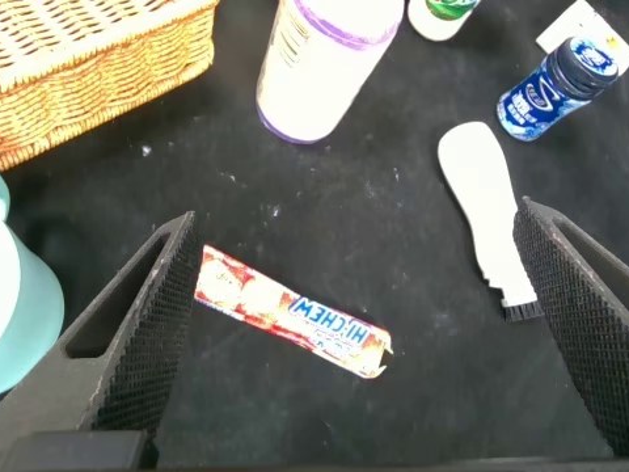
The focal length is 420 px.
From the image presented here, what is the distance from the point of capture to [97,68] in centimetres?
22.9

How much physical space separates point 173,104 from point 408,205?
179 millimetres

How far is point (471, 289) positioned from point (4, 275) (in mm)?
274

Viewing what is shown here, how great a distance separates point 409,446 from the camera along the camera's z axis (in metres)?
0.26

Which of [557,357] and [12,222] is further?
[557,357]

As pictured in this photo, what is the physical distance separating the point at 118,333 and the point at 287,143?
9.37 inches

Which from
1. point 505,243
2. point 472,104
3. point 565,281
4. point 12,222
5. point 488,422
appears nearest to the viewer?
point 565,281

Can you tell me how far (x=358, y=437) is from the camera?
0.823 ft

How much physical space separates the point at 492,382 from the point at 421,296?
7.5 cm

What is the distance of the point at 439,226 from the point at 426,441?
148 millimetres

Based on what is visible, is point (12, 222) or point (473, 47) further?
point (473, 47)

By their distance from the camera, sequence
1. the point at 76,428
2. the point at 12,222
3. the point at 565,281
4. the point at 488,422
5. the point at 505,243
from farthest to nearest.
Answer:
the point at 505,243
the point at 488,422
the point at 12,222
the point at 565,281
the point at 76,428

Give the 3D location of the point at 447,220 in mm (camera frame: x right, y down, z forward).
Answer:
(101, -12, 320)

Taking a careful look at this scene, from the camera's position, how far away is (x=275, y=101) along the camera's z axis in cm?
27.4

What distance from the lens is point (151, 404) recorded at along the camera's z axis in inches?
3.42

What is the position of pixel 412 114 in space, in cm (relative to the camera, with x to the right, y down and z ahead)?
(8.0, -9.9, 34.2)

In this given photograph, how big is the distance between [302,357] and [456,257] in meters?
0.14

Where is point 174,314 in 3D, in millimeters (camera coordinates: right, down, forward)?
(-33, 18, 100)

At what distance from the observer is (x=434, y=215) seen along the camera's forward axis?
0.32m

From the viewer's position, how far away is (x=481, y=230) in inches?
12.14

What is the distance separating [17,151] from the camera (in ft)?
0.78

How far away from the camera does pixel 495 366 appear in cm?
29.2

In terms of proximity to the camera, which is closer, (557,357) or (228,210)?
(228,210)
